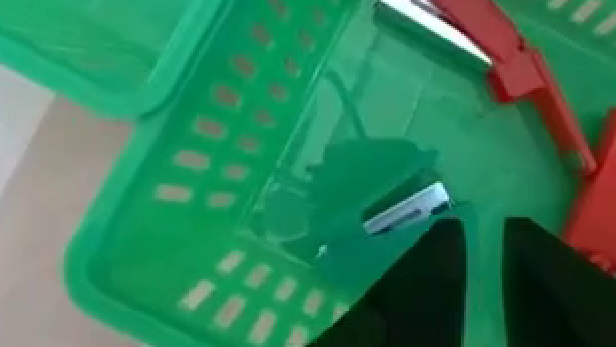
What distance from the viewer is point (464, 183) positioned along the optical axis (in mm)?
165

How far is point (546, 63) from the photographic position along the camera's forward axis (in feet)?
0.54

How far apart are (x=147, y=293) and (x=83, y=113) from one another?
7.2 centimetres

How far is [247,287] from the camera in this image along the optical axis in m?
0.15

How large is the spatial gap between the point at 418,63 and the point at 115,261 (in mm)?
88

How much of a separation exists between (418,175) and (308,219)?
0.03m

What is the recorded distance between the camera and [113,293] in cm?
11.7

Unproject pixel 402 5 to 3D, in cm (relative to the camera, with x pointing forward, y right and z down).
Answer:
(15.6, 2.3, -4.1)

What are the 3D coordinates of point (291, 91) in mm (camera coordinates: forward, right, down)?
(164, -3, -21)

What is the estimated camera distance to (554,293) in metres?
0.07

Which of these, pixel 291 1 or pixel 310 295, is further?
pixel 310 295

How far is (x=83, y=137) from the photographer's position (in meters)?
0.18

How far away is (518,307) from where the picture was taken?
3.51 inches

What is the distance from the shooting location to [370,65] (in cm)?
16.7

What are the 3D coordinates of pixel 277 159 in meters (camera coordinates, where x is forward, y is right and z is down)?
(0.168, -0.007, -0.004)

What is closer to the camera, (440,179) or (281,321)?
(281,321)

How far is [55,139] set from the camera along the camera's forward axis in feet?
0.58

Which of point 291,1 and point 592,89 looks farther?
point 592,89

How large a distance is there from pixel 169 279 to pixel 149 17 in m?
0.07
